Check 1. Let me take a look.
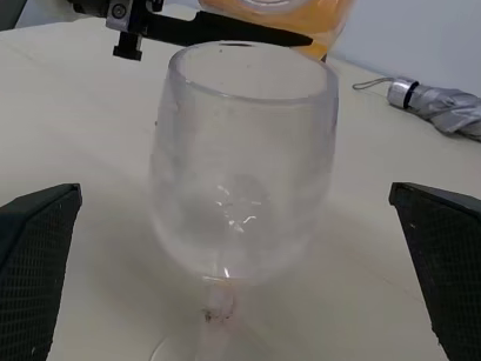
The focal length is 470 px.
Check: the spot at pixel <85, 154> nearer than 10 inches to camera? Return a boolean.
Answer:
false
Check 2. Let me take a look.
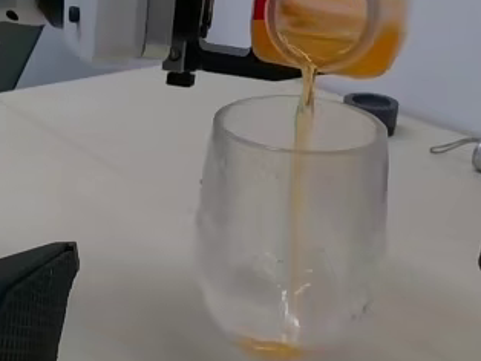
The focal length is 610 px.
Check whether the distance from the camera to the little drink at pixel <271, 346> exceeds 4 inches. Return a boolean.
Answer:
true
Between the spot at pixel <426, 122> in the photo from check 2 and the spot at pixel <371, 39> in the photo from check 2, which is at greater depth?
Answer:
spot at pixel <426, 122> in the photo from check 2
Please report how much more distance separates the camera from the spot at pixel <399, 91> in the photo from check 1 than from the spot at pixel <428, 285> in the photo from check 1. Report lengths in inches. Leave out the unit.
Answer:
17.8
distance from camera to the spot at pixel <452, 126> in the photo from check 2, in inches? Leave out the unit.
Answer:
26.9
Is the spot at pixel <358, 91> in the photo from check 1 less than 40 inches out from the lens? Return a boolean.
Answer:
true
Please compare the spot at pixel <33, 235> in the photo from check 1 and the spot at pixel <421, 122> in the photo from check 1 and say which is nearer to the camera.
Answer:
spot at pixel <33, 235> in the photo from check 1
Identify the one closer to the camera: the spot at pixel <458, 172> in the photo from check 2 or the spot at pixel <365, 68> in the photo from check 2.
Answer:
spot at pixel <365, 68> in the photo from check 2
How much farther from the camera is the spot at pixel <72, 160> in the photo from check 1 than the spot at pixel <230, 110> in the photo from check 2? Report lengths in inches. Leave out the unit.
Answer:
6.1
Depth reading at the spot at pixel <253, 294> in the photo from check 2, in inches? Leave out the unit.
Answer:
8.0
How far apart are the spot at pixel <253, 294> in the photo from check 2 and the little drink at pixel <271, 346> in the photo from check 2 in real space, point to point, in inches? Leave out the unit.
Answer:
0.8
